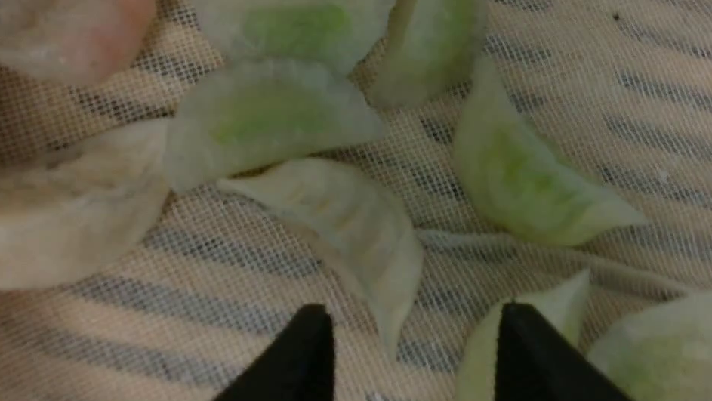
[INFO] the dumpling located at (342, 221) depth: 16.3 cm
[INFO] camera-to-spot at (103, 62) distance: 16.3 cm
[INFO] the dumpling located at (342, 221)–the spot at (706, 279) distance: 10.0 cm
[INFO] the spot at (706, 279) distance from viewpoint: 17.8 cm
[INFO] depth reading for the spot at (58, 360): 16.0 cm
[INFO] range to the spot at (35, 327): 15.9 cm
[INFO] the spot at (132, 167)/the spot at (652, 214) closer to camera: The spot at (132, 167)
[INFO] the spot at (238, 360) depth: 16.8 cm
